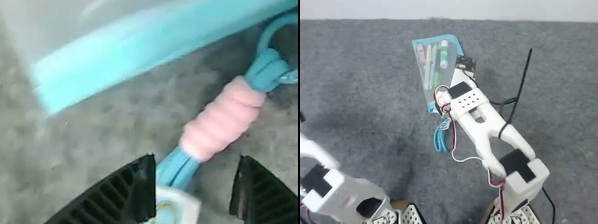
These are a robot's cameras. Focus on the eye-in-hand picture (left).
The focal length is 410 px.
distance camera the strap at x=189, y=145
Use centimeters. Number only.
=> 15.8
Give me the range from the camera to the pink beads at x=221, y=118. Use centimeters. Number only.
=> 15.1
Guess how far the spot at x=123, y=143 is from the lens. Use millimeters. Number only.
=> 175
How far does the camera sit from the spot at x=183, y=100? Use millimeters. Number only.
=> 163
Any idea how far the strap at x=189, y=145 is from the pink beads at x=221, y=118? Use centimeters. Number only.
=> 1.7
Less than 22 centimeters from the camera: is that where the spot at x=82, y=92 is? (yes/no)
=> Yes
